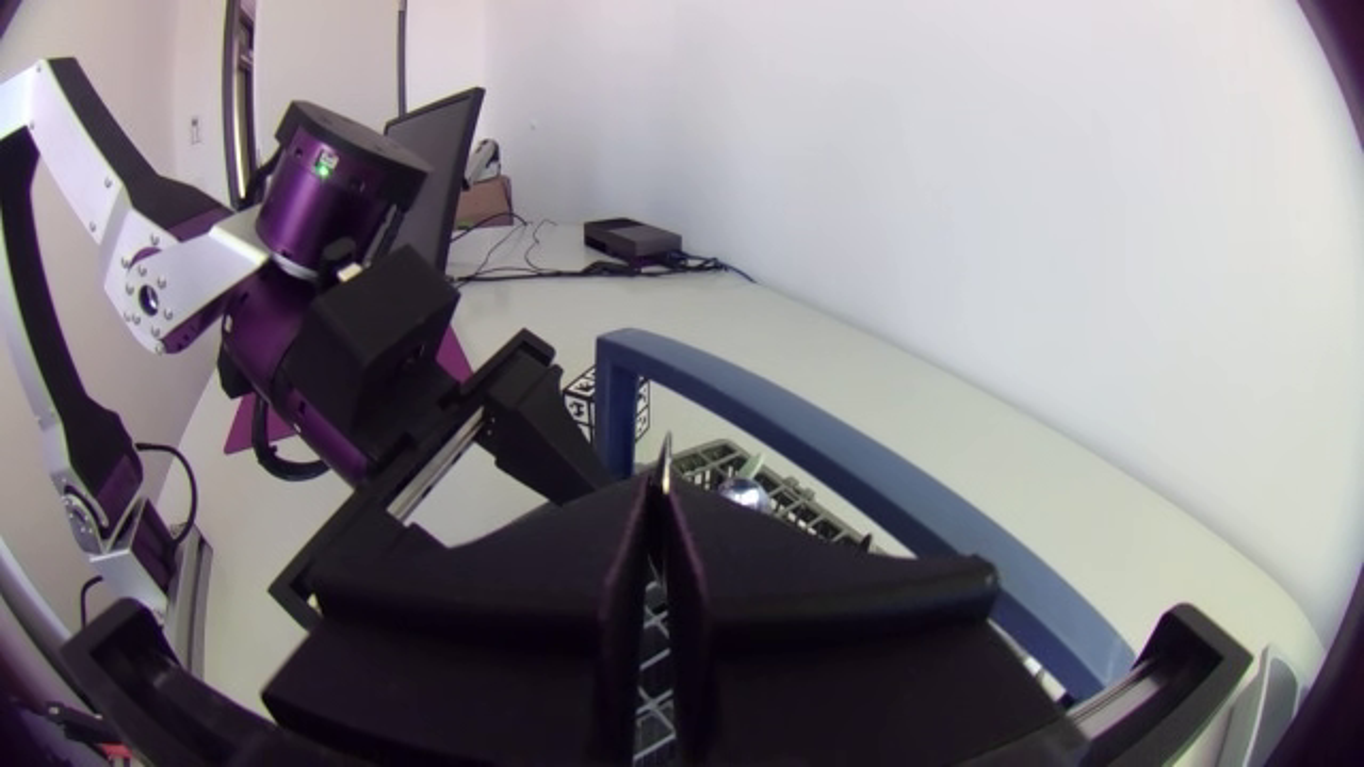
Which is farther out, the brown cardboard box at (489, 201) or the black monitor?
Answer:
The brown cardboard box.
